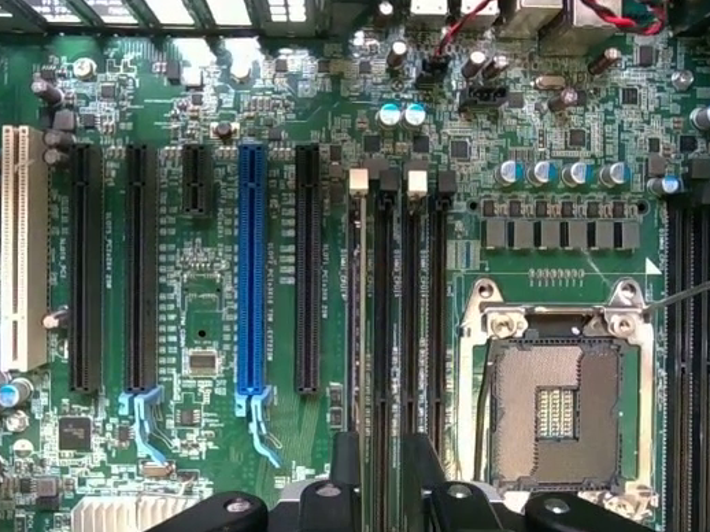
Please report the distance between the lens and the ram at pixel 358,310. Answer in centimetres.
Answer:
20.6
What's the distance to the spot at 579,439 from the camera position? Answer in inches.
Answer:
8.3
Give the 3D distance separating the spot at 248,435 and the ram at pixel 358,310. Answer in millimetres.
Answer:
63
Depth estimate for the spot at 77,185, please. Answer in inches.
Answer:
7.4
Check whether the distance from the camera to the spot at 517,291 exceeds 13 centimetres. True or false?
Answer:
true
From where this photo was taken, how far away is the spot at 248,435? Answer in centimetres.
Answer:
20.5
